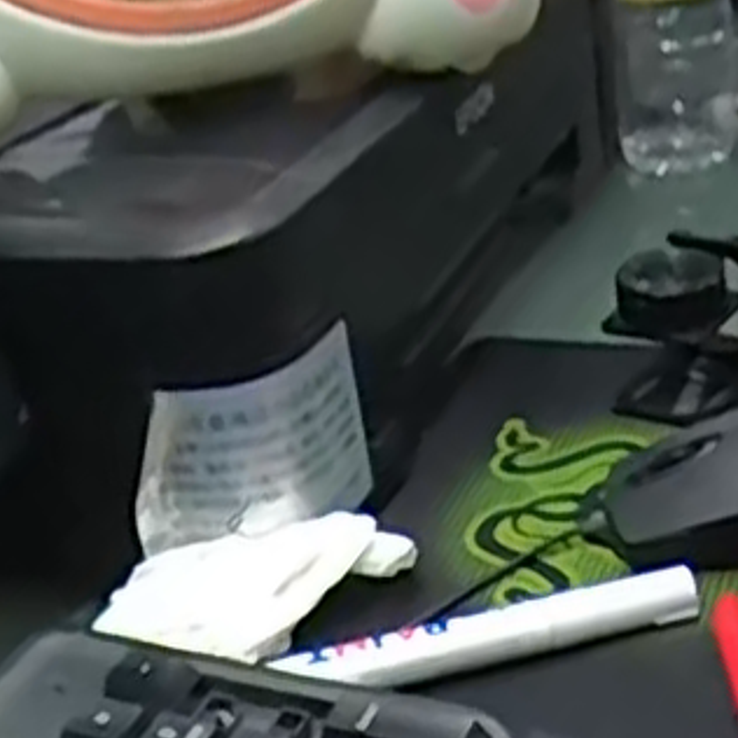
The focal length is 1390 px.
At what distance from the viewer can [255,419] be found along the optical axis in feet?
1.34

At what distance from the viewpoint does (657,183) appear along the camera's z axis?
0.76 m

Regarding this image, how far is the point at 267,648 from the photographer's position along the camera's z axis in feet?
1.34

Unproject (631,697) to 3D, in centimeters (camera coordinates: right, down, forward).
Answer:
(7.0, 8.8, 36.2)

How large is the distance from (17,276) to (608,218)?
1.401 ft

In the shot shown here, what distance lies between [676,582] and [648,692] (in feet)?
0.12

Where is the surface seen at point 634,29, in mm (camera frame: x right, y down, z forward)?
(137, -175, 719)

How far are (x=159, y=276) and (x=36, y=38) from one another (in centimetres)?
9.0

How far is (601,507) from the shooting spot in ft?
1.44

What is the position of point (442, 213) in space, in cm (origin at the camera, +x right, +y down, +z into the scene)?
(2.8, -5.7, 52.2)

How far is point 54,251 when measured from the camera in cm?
40.5

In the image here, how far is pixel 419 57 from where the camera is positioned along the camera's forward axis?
1.601 ft

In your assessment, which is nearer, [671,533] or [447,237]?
[671,533]

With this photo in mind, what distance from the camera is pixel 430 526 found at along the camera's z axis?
45.6 centimetres

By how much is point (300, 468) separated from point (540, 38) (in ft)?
0.99

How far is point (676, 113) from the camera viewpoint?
2.441ft

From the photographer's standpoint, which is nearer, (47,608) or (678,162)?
(47,608)

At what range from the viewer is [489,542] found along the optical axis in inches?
17.62

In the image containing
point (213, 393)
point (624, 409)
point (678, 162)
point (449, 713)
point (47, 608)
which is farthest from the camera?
point (678, 162)

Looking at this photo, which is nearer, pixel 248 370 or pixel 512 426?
pixel 248 370

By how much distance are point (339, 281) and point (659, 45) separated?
35.5 centimetres

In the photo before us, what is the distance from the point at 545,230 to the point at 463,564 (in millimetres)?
274

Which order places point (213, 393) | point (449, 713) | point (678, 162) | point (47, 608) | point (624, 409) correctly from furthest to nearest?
point (678, 162) > point (624, 409) > point (47, 608) > point (213, 393) > point (449, 713)
